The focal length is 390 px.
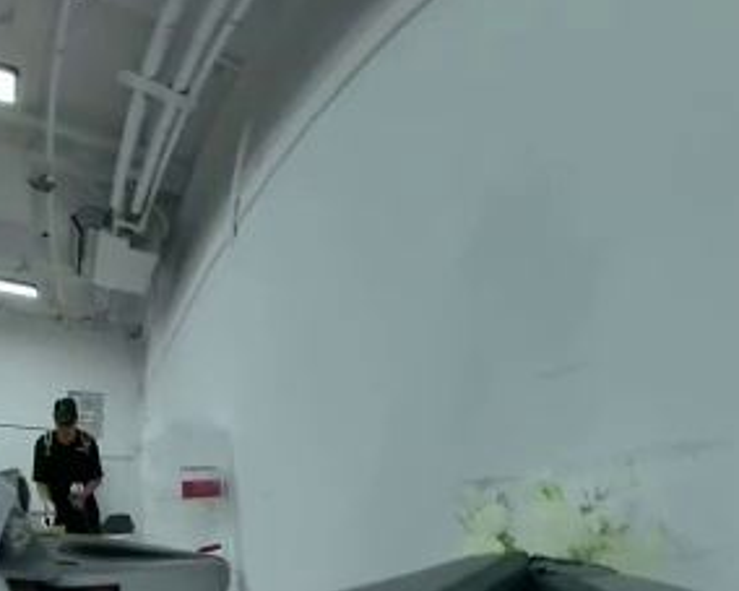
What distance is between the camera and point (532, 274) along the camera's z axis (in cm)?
51.2

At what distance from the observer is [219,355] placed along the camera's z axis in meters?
1.856

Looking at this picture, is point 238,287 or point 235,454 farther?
point 238,287

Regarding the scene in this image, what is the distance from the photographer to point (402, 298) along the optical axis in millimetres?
755

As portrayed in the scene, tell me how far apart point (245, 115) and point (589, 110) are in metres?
2.775

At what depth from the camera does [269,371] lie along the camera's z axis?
4.151ft

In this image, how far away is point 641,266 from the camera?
0.378 m

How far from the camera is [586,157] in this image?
0.484m

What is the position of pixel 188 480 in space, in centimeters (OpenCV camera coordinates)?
(-70.4, 63.9, 141.6)

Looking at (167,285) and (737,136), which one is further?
(167,285)

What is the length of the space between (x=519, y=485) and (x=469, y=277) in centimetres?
32.8

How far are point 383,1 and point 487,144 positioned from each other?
122.0cm

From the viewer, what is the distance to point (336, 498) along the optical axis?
2.653 feet

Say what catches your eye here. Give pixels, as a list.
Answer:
- flowers [550, 522]

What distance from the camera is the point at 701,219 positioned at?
0.329 m

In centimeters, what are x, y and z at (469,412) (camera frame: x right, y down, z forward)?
(13.9, 17.1, 54.6)

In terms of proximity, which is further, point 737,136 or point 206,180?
point 206,180

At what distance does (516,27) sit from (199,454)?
5.441 ft
